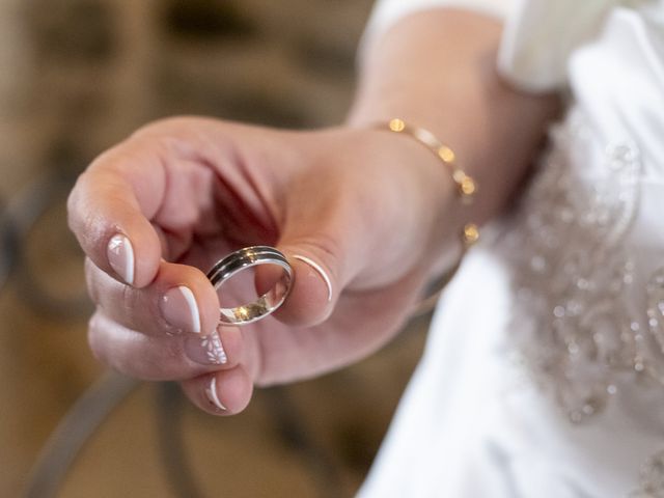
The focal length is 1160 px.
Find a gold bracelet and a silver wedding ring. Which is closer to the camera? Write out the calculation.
Gold bracelet: at (461, 190), depth ≈ 35.6 cm
Silver wedding ring: at (264, 300), depth ≈ 27.6 cm
Comparison: 27.6 < 35.6
Answer: silver wedding ring
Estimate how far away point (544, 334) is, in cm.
33.9
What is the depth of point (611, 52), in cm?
32.3
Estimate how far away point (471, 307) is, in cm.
38.9
